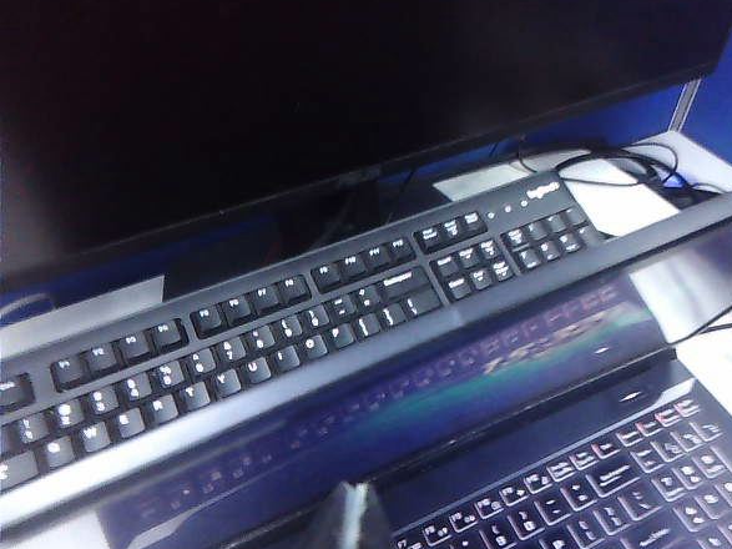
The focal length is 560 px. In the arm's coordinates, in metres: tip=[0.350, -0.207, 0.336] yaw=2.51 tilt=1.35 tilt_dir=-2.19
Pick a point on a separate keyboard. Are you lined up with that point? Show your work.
Separate keyboard: at (84, 396)
Where the gripper would land if it went straight down: below the image
Gap right in the image ≈ -0.193 m
Gap up in the image ≈ 0.151 m
Image right, in the arm's axes = (cos(yaw), sin(yaw)) = (cos(2.51), sin(2.51)) = (-0.807, 0.590)
Image up, in the arm's axes = (-sin(yaw), cos(yaw)) = (-0.590, -0.807)
Move = gap right * image right + gap up * image up = -0.193 * (-0.807, 0.590) + 0.151 * (-0.590, -0.807) = (0.067, -0.236) m
Target = tip + move = (0.350, -0.207) + (0.067, -0.236) = (0.417, -0.443) m
Distance to move = sqrt(0.067^2 + (-0.236)^2) = 0.245 m
Lined up (within 0.02 m)? 0.245 >= 0.02, so no
